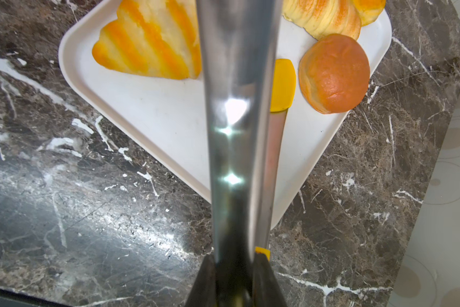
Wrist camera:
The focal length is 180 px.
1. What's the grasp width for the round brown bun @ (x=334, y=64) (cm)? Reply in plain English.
Around 8.6 centimetres, I'd say.
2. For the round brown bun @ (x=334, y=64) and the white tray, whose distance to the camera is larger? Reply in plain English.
The round brown bun lies farther out.
